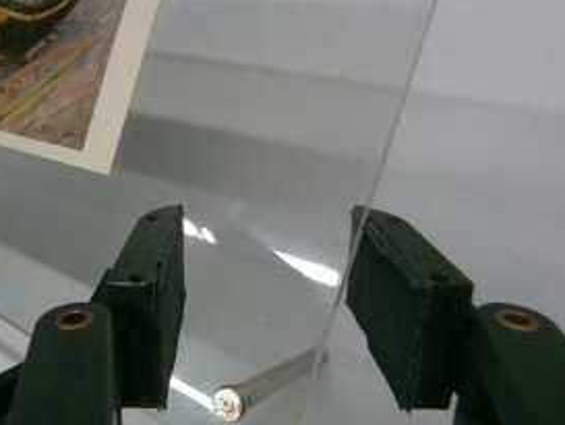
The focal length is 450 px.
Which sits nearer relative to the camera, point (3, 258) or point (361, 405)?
point (361, 405)

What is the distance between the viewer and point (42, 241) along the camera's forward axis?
0.684ft

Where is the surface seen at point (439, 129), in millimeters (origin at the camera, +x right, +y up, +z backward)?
(71, 38, -215)

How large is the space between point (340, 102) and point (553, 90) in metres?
0.095

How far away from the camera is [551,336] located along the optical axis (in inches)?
2.69

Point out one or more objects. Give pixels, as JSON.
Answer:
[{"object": "metal pin", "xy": [230, 405]}]

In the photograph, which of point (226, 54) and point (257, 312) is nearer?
point (257, 312)

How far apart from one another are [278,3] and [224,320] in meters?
0.228

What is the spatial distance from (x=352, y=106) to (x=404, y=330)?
171 millimetres

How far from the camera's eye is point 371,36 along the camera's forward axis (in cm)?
26.7

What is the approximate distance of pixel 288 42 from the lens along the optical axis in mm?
277

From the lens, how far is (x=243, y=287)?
0.181 meters

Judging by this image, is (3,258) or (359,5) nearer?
(3,258)

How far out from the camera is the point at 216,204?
8.23 inches

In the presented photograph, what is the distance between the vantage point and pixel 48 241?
20.8cm

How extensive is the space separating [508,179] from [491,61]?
0.079 metres

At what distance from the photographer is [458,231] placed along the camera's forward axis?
0.596ft

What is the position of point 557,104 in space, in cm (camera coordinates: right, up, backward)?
(12.1, 4.8, -21.5)
